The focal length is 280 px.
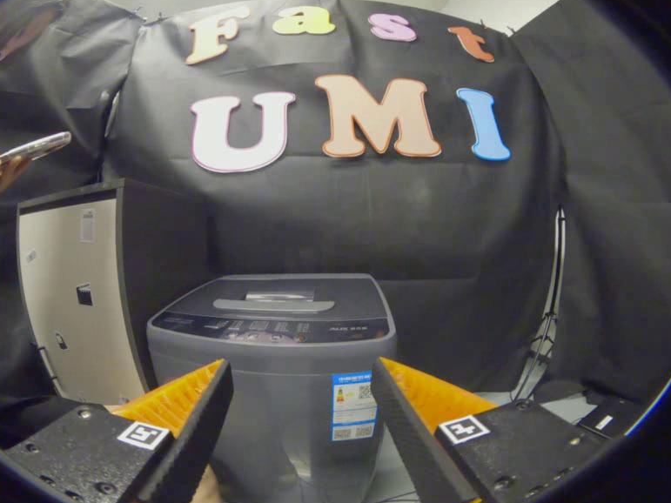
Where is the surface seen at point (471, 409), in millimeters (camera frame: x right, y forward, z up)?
(59, 92, -75)

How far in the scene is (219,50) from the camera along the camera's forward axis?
610 mm

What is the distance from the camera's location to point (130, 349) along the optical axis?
323mm

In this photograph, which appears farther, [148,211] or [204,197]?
[204,197]

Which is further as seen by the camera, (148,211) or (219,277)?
(219,277)

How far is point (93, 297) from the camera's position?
12.54 inches

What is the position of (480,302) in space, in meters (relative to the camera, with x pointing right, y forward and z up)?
(0.403, 0.705, -0.159)

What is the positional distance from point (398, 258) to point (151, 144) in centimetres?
73.7

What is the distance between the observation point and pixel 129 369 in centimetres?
32.7

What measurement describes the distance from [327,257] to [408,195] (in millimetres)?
264

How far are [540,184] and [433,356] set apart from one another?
2.255 ft

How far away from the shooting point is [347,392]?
284mm

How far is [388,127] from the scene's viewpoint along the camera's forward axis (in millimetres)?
665

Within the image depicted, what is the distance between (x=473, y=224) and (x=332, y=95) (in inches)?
21.19

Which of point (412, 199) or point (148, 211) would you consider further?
point (412, 199)

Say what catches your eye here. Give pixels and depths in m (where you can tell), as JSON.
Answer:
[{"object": "white cabinet", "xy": [77, 298], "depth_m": 0.315}, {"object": "phone", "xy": [42, 146]}]

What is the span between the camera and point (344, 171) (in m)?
0.66

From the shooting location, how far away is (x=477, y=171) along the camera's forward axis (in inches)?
27.30
